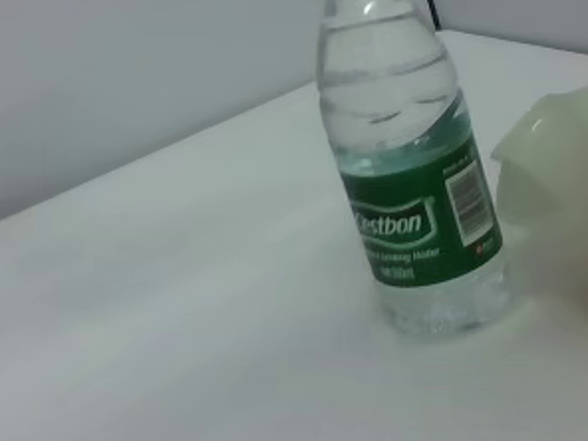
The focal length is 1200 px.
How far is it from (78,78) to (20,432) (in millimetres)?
391

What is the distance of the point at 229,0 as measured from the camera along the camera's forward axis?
36.76 inches

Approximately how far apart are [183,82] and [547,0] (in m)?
0.285

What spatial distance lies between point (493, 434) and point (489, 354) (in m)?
0.056

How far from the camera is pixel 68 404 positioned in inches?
23.10

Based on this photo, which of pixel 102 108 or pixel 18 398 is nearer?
pixel 18 398

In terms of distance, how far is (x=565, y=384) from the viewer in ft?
1.531

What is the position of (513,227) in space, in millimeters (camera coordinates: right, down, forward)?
(111, 3, 607)

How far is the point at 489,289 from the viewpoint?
51.6cm

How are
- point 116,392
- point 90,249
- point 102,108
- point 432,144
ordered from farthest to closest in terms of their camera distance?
point 102,108 → point 90,249 → point 116,392 → point 432,144

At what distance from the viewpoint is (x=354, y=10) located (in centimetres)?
48.5

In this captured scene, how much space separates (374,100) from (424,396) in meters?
0.122

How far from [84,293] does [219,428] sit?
21.6cm

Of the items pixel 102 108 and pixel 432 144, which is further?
pixel 102 108

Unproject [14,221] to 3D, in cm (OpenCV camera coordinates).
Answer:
(-20.3, 0.1, 87.8)

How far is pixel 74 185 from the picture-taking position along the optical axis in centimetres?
92.8

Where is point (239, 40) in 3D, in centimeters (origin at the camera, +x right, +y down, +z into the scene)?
(-4.3, -14.3, 94.8)

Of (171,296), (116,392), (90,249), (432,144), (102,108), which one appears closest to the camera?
(432,144)

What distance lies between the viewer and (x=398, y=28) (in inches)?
19.12

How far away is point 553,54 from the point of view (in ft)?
2.768

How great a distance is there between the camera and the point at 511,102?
783 mm

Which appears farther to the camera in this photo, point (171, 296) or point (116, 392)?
point (171, 296)

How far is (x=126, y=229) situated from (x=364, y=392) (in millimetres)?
320
